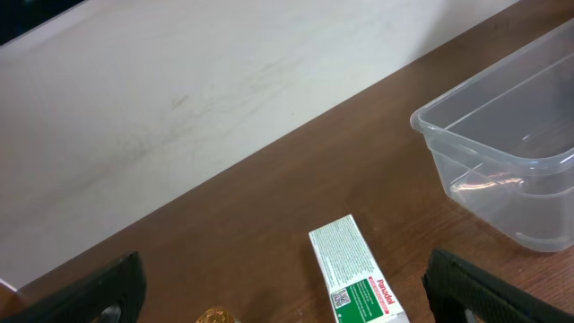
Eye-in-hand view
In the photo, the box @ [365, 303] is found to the right of the gripper.
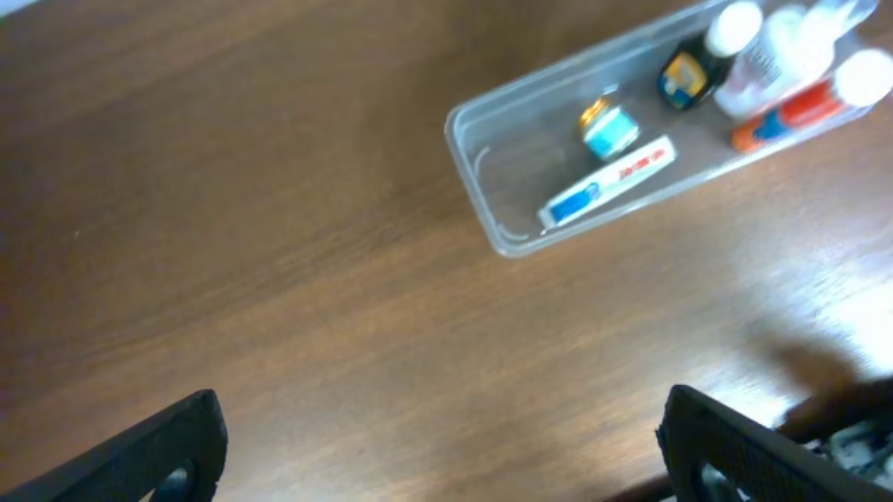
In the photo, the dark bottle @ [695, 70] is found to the right of the gripper.
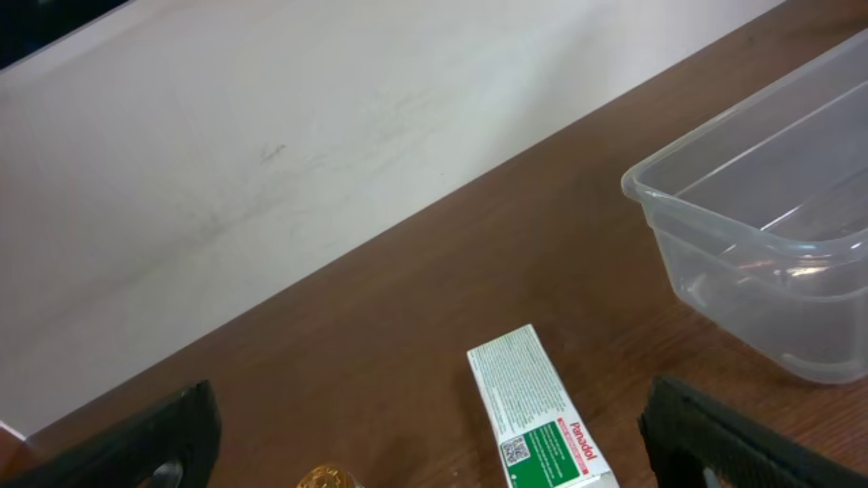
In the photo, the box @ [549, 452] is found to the right of the gripper.
